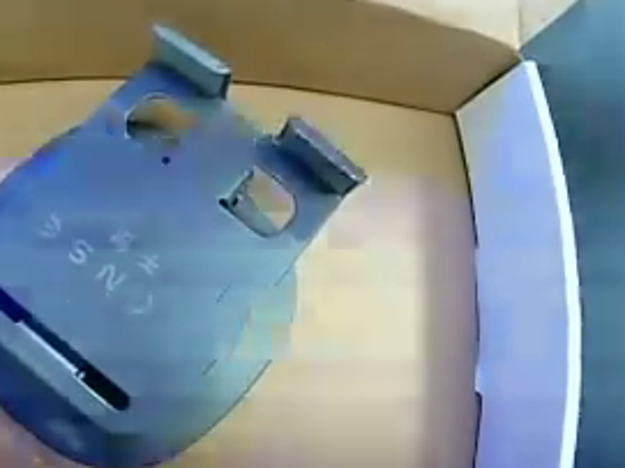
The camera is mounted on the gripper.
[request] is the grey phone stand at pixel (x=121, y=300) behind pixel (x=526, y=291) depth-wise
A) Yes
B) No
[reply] B) No
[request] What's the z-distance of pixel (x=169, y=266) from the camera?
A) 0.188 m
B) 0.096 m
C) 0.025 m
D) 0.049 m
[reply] B) 0.096 m
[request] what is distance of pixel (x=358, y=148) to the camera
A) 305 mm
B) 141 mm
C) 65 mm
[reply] B) 141 mm
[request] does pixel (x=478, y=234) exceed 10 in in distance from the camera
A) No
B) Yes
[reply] A) No
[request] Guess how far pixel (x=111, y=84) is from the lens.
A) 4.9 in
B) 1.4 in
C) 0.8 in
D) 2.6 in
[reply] A) 4.9 in
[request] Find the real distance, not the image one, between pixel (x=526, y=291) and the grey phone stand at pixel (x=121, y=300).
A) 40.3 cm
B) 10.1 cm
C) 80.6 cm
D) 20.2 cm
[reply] B) 10.1 cm
